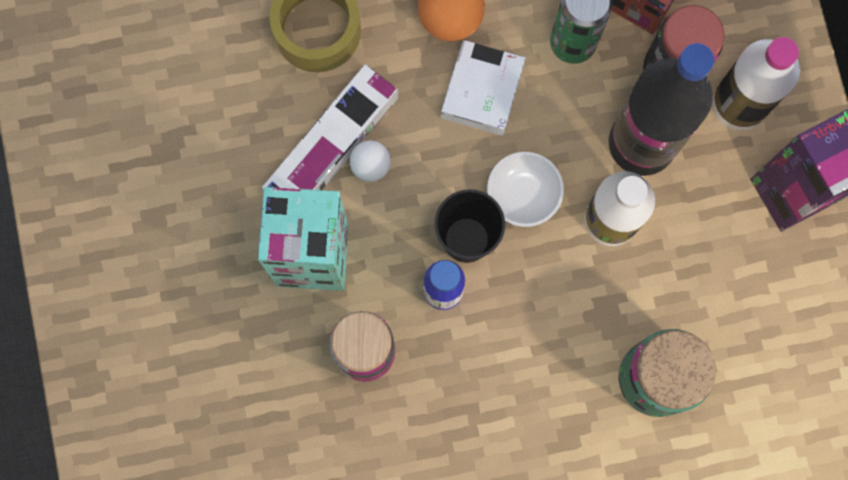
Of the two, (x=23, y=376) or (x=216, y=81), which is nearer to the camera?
(x=216, y=81)

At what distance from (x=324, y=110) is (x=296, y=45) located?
81mm

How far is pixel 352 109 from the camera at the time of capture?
1476 mm

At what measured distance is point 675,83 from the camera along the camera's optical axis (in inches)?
49.39

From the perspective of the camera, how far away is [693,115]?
130.3 centimetres

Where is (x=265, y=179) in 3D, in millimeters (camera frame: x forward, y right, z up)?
(1501, -174, 67)

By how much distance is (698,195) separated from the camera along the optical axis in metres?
1.500

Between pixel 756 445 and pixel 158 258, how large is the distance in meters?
0.674

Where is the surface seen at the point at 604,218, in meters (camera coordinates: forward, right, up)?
(1.390, 0.184, 0.022)

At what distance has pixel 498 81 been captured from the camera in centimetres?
149.1

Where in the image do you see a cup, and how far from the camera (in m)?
(469, 225), 1.489 m

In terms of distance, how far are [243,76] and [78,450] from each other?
1.457 ft

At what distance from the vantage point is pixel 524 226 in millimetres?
1468

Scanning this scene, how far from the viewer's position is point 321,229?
1.303m

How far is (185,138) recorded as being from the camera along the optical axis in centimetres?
150.9

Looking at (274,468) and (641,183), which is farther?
(274,468)

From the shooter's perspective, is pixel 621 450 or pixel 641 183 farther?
pixel 621 450

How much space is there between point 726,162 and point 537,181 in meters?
0.211

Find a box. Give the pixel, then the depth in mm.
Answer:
(482, 87), 1490 mm
